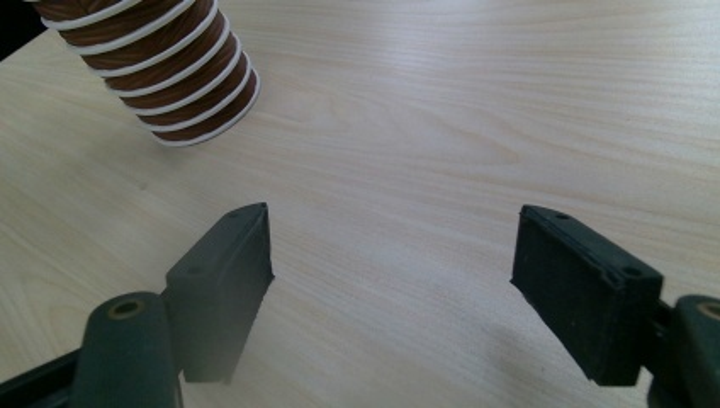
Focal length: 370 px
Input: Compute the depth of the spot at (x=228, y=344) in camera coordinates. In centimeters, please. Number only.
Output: 7.4
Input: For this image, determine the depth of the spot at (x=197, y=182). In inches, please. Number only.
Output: 8.8
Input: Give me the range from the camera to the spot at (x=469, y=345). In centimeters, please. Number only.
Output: 13.3
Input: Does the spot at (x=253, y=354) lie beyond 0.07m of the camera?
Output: Yes.
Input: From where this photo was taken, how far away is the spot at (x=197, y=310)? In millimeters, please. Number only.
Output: 67
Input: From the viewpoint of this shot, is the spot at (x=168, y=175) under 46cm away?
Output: Yes.
